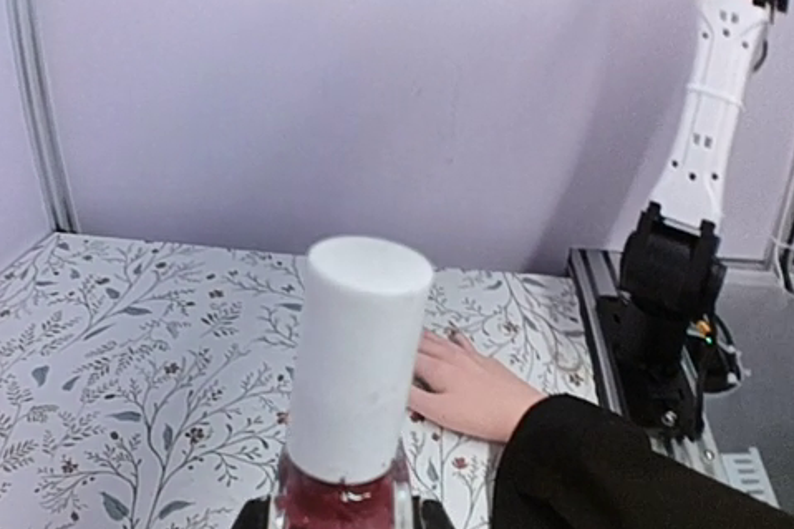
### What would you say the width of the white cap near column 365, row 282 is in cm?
1.4 cm.

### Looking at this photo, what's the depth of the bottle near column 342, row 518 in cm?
7.1 cm.

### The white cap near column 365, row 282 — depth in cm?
6.4 cm.

